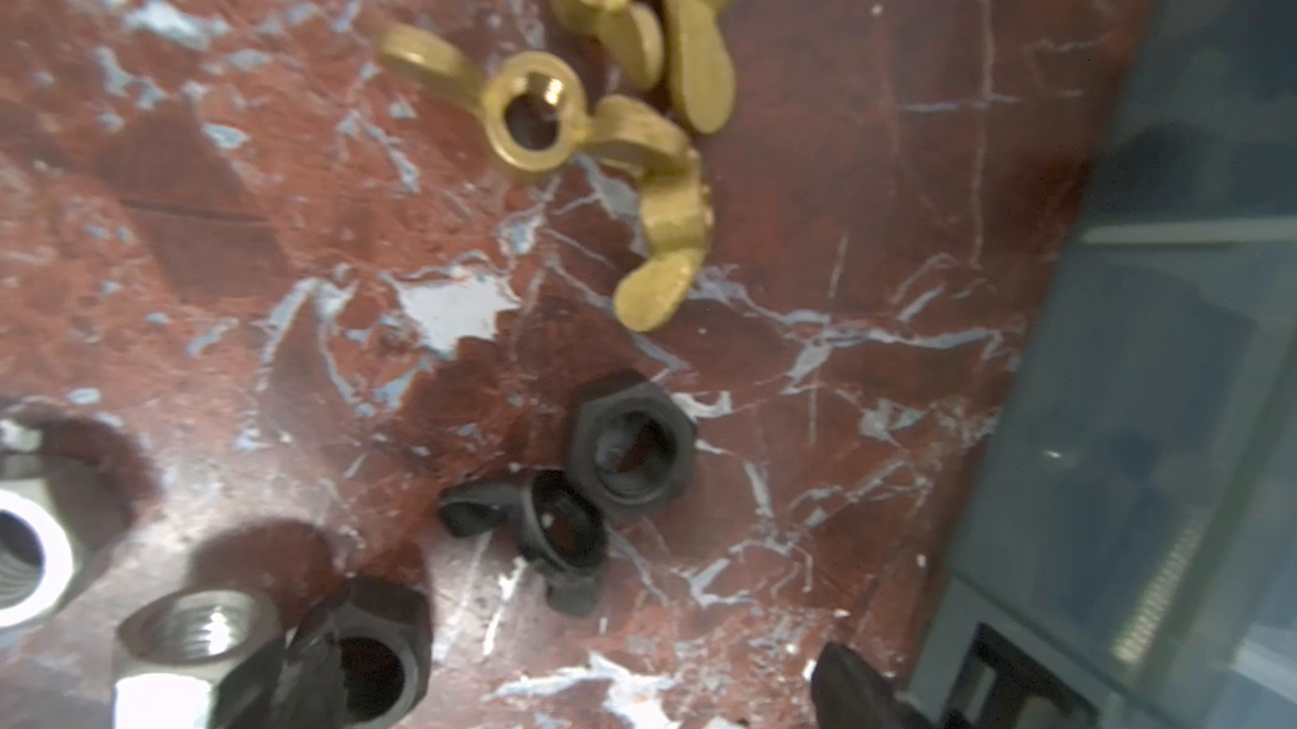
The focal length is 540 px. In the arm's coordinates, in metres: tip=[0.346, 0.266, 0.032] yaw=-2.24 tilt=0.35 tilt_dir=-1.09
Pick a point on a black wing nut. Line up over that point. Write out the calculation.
Black wing nut: at (554, 535)
Where the gripper would land: (552, 604)
Error right in the image ≈ 0.000 m
Error up in the image ≈ 0.016 m
Image right, in the arm's axes = (cos(yaw), sin(yaw)) = (cos(-2.24), sin(-2.24)) = (-0.620, -0.784)
Image up, in the arm's axes = (-sin(yaw), cos(yaw)) = (0.784, -0.620)
Move = error right × image right + error up × image up = 0.000 × (-0.620, -0.784) + 0.016 × (0.784, -0.620) = (0.013, -0.010) m
New position = tip + move = (0.346, 0.266) + (0.013, -0.010) = (0.359, 0.256) m
Length of the move = √(0.013² + (-0.010)²) = 0.016 m
Lined up before the move (within 0.02 m)? 0.016 < 0.02, so yes
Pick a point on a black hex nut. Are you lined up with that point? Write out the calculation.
Black hex nut: at (629, 444)
Where the gripper would land: (552, 604)
Error right in the image ≈ 0.016 m
Error up in the image ≈ 0.032 m
Image right, in the arm's axes = (cos(yaw), sin(yaw)) = (cos(-2.24), sin(-2.24)) = (-0.620, -0.784)
Image up, in the arm's axes = (-sin(yaw), cos(yaw)) = (0.784, -0.620)
Move = error right × image right + error up × image up = 0.016 × (-0.620, -0.784) + 0.032 × (0.784, -0.620) = (0.015, -0.032) m
New position = tip + move = (0.346, 0.266) + (0.015, -0.032) = (0.361, 0.234) m
Length of the move = √(0.015² + (-0.032)²) = 0.035 m
Lined up (within 0.02 m)? 0.035 ≥ 0.02, so no
